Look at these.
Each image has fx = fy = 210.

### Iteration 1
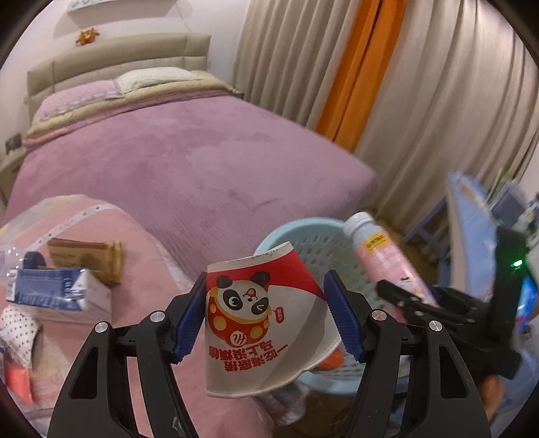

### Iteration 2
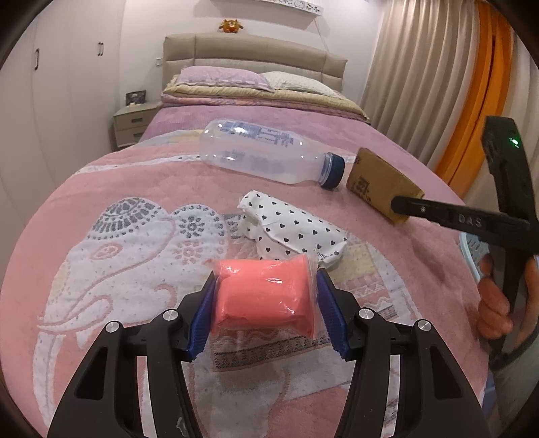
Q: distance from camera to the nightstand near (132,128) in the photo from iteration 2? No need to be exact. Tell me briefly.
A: Somewhere near 141 centimetres.
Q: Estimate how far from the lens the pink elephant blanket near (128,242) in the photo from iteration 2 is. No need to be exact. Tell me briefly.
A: Approximately 14 centimetres.
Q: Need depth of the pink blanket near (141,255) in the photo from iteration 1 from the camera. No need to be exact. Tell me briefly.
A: Close to 19 centimetres.
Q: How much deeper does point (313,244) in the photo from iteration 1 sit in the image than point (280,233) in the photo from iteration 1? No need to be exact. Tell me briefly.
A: About 6 centimetres further away.
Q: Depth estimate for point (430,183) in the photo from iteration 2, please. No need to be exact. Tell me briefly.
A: Point (430,183) in the photo from iteration 2 sits about 89 centimetres away.
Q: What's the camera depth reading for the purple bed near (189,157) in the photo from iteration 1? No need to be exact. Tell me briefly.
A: The camera is 69 centimetres from the purple bed near (189,157) in the photo from iteration 1.
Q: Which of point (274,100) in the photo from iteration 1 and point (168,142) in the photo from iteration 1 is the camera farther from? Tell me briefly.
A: Probably point (274,100) in the photo from iteration 1.
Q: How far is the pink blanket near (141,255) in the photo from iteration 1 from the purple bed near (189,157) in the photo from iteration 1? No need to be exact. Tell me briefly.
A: About 59 centimetres apart.
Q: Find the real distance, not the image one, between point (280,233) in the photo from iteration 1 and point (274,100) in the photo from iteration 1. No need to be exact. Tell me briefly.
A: That's roughly 201 centimetres.
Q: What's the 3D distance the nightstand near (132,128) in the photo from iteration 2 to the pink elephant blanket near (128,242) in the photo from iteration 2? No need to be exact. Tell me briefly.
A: It comes to 190 centimetres.
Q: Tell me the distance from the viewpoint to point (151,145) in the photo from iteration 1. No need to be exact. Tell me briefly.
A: Estimated at 71 centimetres.
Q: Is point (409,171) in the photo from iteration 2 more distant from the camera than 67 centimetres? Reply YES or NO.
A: YES
